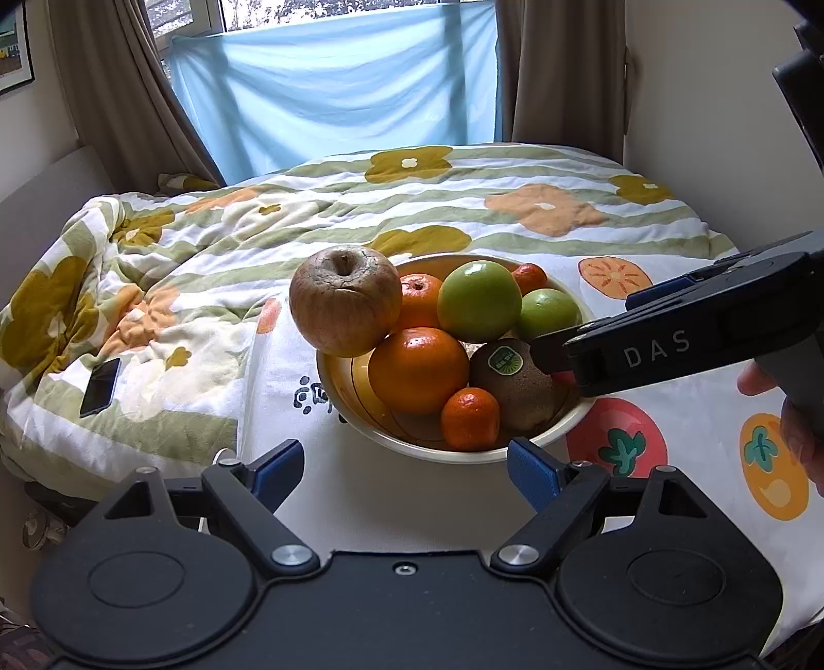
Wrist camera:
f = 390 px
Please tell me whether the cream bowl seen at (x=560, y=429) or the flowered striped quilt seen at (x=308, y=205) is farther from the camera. the flowered striped quilt
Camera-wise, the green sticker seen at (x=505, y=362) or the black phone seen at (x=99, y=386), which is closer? the green sticker
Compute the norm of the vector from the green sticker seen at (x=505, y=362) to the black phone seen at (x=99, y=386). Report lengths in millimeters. 715 mm
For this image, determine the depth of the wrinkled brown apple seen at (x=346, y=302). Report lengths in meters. 0.21 m
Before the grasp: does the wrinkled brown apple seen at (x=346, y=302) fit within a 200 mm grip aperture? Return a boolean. true
